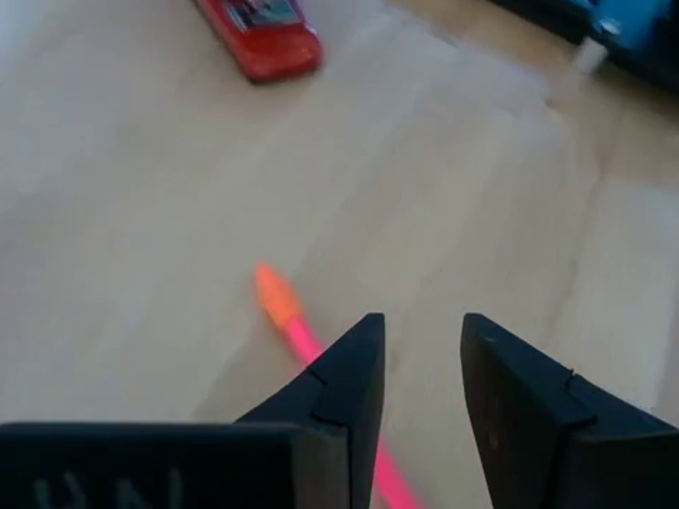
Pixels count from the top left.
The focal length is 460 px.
Tell me the distance from the camera to the spot at (x=85, y=166). Measure in cm.
18

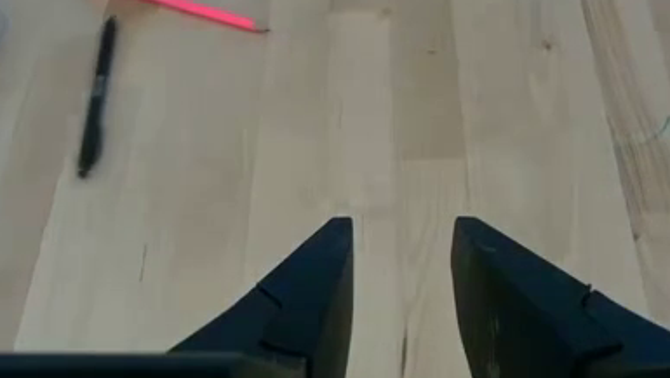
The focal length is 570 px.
Tell me the distance from the camera to the spot at (x=140, y=222). Measure in cm.
38

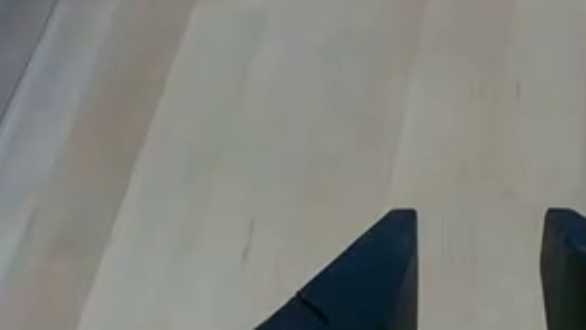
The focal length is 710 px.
Tell me the distance from the camera to the spot at (x=488, y=184). Measure in cm.
35

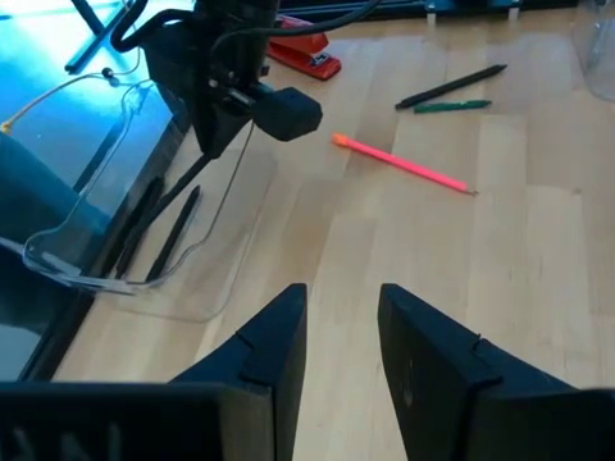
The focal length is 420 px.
Tell me the distance from the camera to the spot at (x=513, y=213). Measure in cm.
40

